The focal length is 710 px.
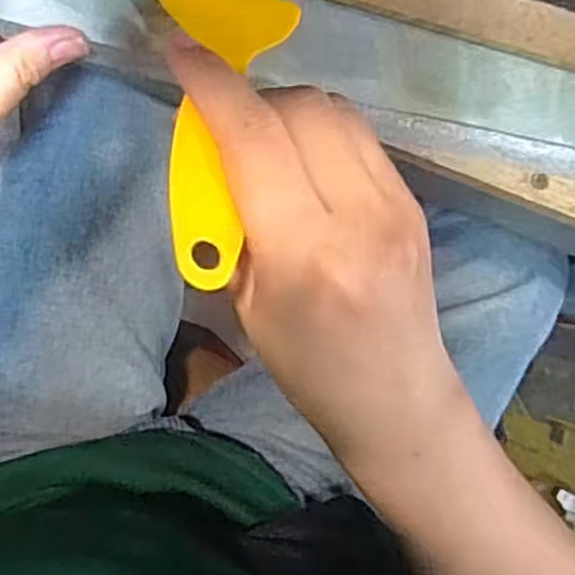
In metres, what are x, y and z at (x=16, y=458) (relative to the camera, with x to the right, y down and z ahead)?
(-0.161, 0.100, 0.421)

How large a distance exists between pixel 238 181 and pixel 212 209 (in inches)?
0.43

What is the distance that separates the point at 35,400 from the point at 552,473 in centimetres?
82.3

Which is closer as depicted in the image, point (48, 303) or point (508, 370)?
point (48, 303)

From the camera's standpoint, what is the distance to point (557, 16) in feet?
0.89

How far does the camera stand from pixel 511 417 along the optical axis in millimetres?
1152

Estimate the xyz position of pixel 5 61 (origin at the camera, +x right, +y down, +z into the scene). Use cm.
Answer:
(-9.2, -7.4, 21.6)

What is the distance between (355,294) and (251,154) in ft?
0.15

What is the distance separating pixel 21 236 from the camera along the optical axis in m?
0.41

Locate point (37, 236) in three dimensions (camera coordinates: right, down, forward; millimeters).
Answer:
(-147, -29, 404)

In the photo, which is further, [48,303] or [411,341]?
[48,303]

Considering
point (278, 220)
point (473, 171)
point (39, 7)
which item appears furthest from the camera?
point (473, 171)

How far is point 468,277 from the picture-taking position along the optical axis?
1.822 feet

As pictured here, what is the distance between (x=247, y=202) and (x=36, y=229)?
0.25 metres

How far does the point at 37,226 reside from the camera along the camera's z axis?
0.40 metres

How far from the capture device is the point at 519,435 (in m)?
1.13

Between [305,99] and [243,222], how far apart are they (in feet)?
0.14

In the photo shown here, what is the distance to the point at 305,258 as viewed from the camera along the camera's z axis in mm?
189

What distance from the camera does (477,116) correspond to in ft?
0.88

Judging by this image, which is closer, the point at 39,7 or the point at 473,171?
the point at 39,7

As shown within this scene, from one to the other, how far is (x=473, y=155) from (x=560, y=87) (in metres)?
0.04

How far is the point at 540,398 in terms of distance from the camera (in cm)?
111.3

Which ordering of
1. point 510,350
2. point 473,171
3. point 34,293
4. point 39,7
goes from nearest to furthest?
point 39,7 < point 473,171 < point 34,293 < point 510,350
